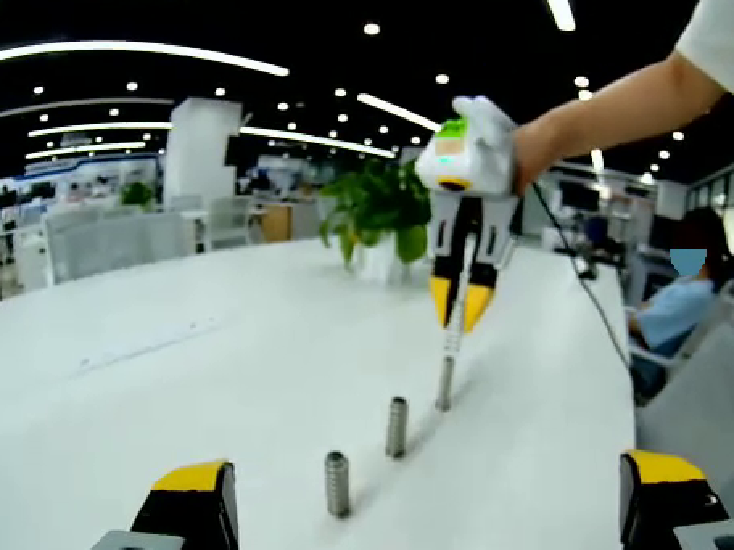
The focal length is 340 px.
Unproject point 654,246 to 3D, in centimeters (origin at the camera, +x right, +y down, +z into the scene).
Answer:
(273.4, -34.7, 243.5)

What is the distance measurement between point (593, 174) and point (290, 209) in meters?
4.977

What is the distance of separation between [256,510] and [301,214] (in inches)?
179.73

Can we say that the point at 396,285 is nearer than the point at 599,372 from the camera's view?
No

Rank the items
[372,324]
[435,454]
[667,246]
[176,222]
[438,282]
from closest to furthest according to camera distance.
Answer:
[435,454]
[438,282]
[372,324]
[176,222]
[667,246]

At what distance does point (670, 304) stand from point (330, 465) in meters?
1.178

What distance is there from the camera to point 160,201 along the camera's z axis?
510.8 cm

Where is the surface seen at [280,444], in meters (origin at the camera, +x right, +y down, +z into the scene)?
(-0.081, 0.146, 0.269)

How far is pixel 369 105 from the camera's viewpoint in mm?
5461

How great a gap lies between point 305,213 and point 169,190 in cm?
253.7

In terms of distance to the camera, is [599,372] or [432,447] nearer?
[432,447]

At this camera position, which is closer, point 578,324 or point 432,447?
point 432,447

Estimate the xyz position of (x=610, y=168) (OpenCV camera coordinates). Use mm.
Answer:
(4300, -2085, 4831)

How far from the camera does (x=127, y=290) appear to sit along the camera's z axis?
657 millimetres

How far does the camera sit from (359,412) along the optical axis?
322 millimetres

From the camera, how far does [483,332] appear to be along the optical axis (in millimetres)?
542

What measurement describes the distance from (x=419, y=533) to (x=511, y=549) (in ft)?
0.213

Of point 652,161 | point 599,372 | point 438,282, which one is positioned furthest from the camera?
point 652,161

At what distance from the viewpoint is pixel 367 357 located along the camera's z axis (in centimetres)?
44.1

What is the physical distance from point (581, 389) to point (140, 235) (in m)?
1.191

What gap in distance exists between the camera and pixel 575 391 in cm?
35.3

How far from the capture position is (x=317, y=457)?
256 millimetres

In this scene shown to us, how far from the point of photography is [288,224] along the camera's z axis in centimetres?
450.7
